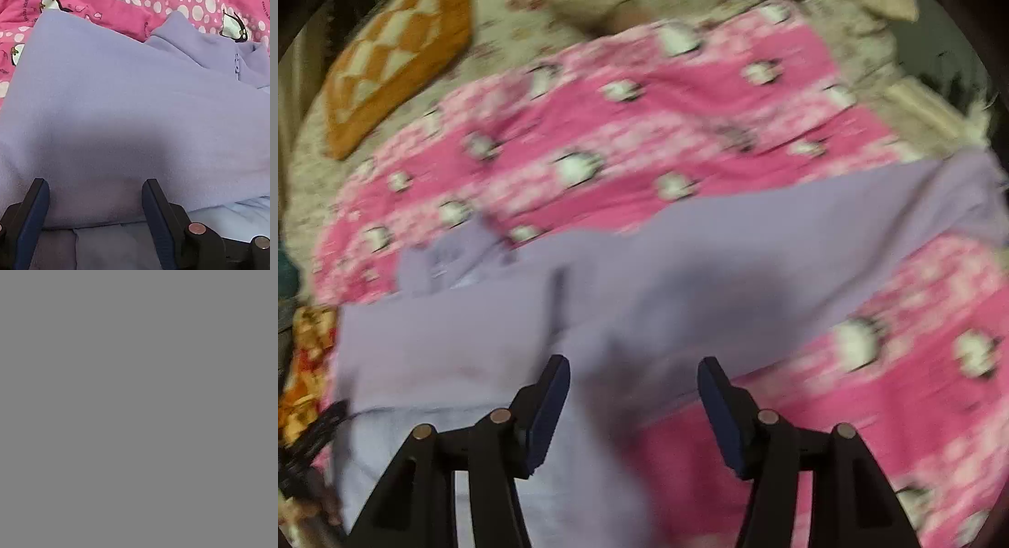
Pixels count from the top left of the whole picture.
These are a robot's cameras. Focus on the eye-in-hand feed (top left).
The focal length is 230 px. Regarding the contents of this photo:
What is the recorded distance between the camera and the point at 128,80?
0.547ft

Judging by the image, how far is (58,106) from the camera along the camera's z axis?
0.473 ft

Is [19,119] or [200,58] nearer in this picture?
[19,119]

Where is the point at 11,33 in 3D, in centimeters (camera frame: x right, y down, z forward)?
(-14.5, -12.3, 22.9)

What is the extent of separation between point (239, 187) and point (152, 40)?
190mm

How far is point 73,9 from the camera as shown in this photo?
0.263 metres

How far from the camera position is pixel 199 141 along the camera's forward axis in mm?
151

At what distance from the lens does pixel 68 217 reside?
107mm

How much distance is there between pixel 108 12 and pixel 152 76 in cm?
14.6

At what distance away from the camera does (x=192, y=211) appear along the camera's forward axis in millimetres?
125

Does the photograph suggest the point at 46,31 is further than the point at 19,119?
Yes

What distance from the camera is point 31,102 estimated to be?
14.0 centimetres

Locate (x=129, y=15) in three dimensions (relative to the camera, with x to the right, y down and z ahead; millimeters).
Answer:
(-3, -153, 268)

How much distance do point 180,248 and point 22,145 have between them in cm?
10.2

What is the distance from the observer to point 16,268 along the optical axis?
0.058 metres

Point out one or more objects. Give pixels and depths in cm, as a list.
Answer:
- collar [220, 49]: 26.2 cm
- lilac jacket [156, 113]: 15.5 cm

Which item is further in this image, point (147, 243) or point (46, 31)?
point (46, 31)

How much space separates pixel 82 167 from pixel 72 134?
2.3cm
